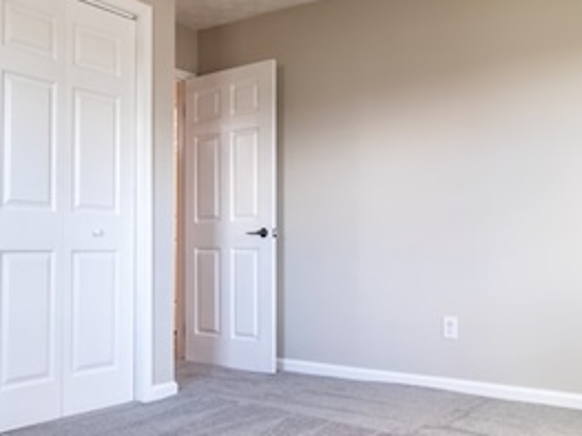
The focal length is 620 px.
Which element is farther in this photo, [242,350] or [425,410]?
[242,350]

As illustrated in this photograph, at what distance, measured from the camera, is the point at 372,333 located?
3.92 meters

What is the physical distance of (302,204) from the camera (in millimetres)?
4251

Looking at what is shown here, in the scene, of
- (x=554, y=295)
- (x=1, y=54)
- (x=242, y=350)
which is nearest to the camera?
(x=1, y=54)

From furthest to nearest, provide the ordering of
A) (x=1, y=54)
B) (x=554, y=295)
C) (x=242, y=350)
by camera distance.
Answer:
(x=242, y=350) > (x=554, y=295) > (x=1, y=54)

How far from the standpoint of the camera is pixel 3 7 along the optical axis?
8.96 feet

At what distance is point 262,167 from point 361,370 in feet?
4.85

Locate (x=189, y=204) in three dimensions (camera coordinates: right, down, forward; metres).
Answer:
(-0.77, -0.09, 4.55)

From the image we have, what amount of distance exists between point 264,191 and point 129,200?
3.62ft

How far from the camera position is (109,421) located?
9.35 ft

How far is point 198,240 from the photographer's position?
4.49 metres

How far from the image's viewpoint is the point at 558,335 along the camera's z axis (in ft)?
10.9

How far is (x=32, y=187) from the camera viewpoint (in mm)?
2809

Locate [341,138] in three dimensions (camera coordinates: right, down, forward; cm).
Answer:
(32, -51, 411)

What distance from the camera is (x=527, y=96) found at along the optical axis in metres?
3.49

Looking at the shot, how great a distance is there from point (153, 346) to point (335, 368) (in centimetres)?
130

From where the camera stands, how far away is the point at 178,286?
4.91m

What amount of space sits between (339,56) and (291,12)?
52cm

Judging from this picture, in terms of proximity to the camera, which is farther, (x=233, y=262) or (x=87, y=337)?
(x=233, y=262)

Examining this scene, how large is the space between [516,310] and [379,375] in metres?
0.93

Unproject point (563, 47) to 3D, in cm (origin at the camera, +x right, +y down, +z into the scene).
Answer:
(141, -88, 341)

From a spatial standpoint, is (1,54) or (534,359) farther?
(534,359)

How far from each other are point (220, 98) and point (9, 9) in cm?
181
